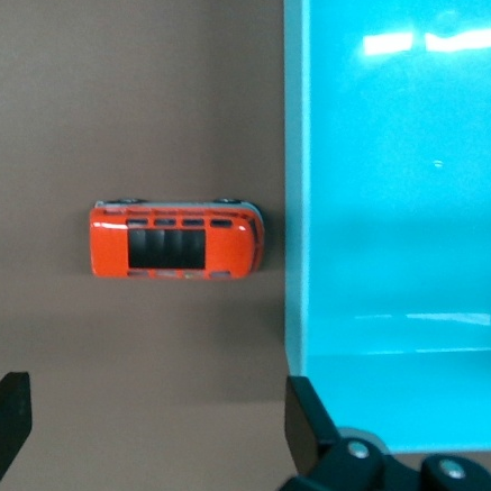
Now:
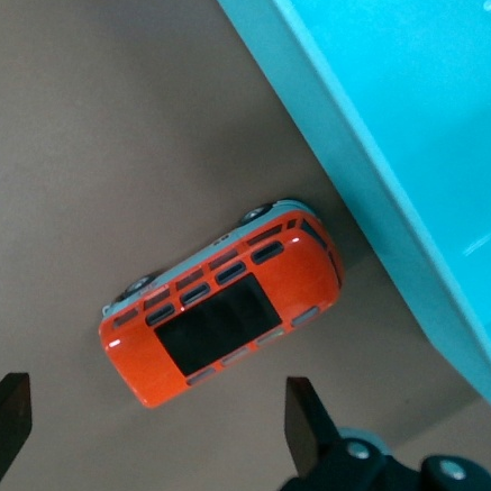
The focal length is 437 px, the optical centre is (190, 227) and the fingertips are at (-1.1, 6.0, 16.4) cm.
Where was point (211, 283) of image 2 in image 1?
[178, 222]
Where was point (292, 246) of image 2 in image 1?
[237, 230]
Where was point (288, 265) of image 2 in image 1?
[228, 238]
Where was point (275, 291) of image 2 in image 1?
[212, 249]
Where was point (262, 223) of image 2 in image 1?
[228, 207]
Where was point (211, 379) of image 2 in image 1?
[143, 280]
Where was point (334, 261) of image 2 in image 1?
[256, 254]
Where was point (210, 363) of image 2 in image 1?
[149, 268]
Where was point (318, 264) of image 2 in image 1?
[246, 249]
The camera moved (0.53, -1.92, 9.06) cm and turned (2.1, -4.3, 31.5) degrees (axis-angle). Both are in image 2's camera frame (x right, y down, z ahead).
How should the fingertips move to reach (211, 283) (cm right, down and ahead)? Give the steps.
In image 1: (178, 222)
Lens distortion: small
Without the rotation = (178, 222) rotated by (-2.1, 4.3, -31.5) degrees = (213, 235)
Parallax in y = 235 − 283 = -48 px
Pixels from centre = 235 − 227 = 8 px
Depth = (focal length × move down − pixels from centre × move ahead) / parallax = (437 × (-1.92) − 8 × 9.06) / (-48) = (-839.04 − 72.48) / (-48) = -911.52 / (-48) = 19.0 cm
Right of the camera = (x − centre x) × depth / focal length = (211 − 190) × 19.0 / 437 = 0.9 cm
Down from the camera = (y − centre y) × depth / focal length = (283 − 227) × 19.0 / 437 = 2.4 cm
Offset = (right, down, depth) − fingertips = (0.9, 2.4, 19.0) − (-1.1, 6.0, 16.4) = (2.0, -3.6, 2.6) cm
Between the fingers? no
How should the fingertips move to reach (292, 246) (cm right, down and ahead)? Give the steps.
In image 1: (237, 230)
Lens distortion: small
Without the rotation = (237, 230) rotated by (-2.1, 4.3, -31.5) degrees = (268, 211)
Parallax in y = 211 − 246 = -35 px
Pixels from centre = 211 − 227 = -16 px
Depth = (focal length × move down − pixels from centre × move ahead) / parallax = (437 × (-1.92) − (-16) × 9.06) / (-35) = (-839.04 − (-144.96)) / (-35) = -694.08 / (-35) = 19.8 cm
Right of the camera = (x − centre x) × depth / focal length = (292 − 190) × 19.8 / 437 = 4.6 cm
Down from the camera = (y − centre y) × depth / focal length = (246 − 227) × 19.8 / 437 = 0.9 cm
Offset = (right, down, depth) − fingertips = (4.6, 0.9, 19.8) − (-1.1, 6.0, 16.4) = (5.7, -5.1, 3.4) cm
Between the fingers? no
